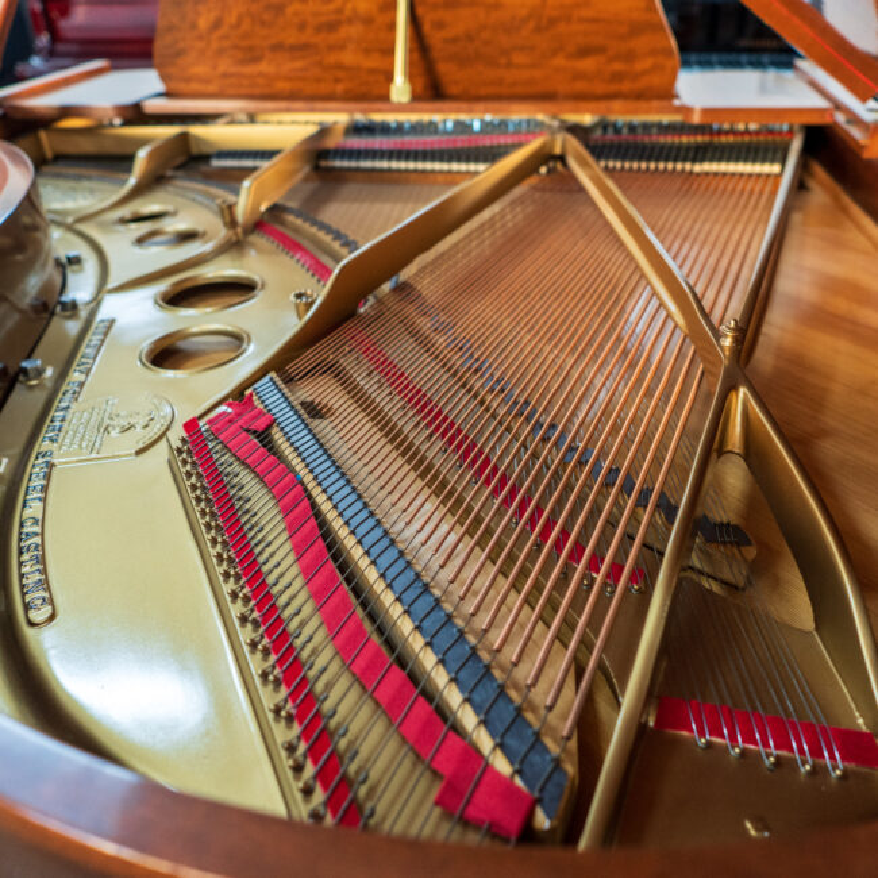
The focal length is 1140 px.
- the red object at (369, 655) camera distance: 885 mm
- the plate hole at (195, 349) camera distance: 1393 mm
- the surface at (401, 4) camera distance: 1601 mm
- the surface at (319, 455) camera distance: 1097 mm
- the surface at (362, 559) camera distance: 967 mm
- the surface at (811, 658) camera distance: 910 mm
